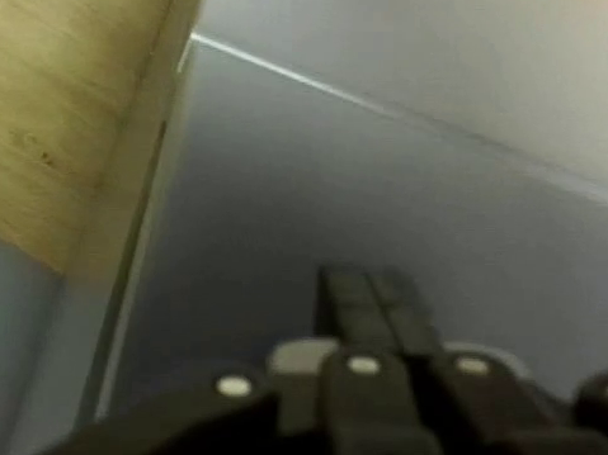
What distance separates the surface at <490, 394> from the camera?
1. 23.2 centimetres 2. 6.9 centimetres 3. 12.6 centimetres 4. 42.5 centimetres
3.
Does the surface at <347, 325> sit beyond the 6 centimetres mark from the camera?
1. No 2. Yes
2.
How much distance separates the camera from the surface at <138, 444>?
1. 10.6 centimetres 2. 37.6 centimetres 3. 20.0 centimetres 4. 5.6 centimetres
1.
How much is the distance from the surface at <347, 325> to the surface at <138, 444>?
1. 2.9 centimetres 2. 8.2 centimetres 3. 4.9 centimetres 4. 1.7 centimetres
3.
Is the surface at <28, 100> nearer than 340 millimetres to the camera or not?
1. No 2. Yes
1.
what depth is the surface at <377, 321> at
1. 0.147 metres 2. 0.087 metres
1.
